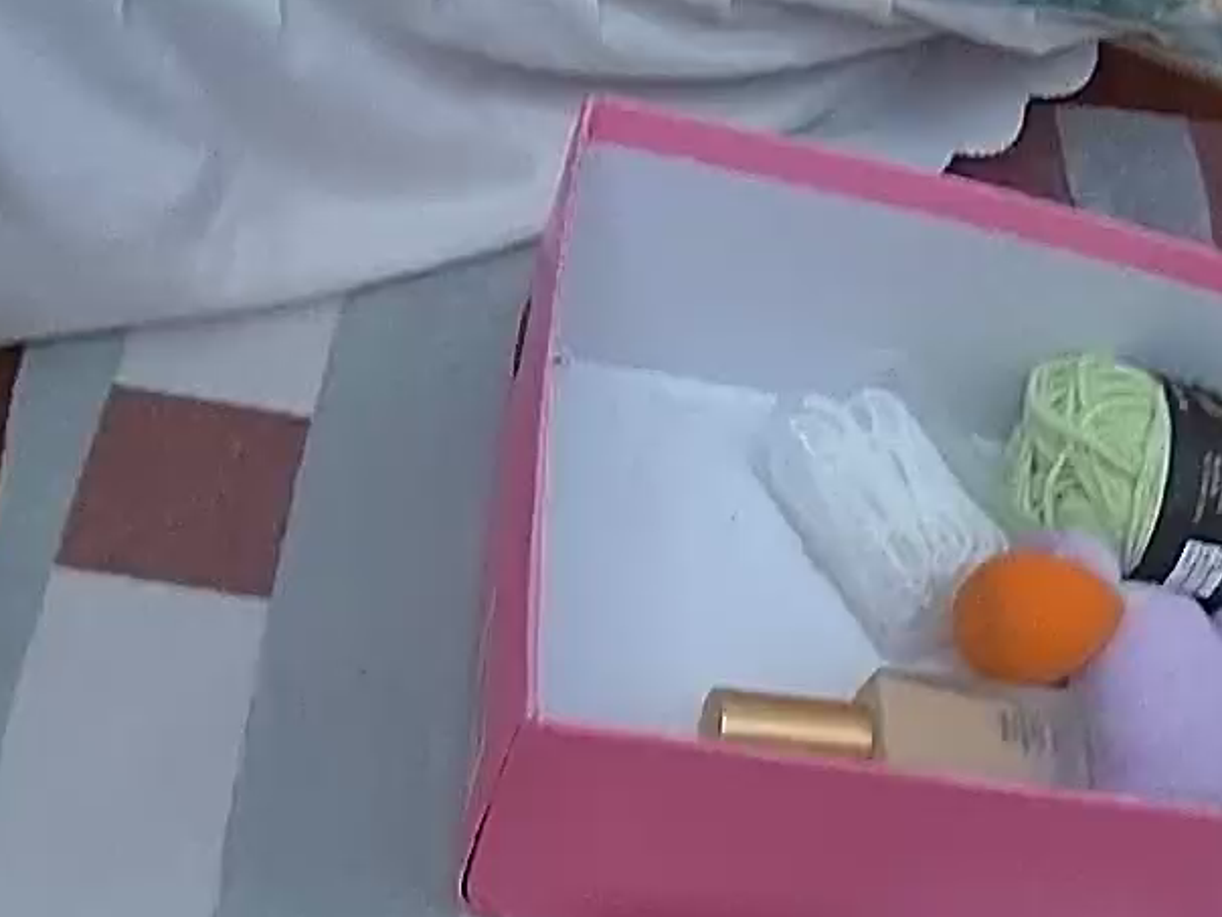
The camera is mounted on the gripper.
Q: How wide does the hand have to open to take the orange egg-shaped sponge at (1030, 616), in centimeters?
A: 5.2 cm
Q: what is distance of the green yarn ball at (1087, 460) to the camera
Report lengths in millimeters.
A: 461 mm
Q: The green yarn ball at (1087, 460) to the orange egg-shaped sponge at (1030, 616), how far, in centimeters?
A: 5.9 cm
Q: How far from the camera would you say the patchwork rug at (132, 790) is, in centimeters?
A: 36.6 cm
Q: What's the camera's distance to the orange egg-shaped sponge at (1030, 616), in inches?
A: 17.1 in
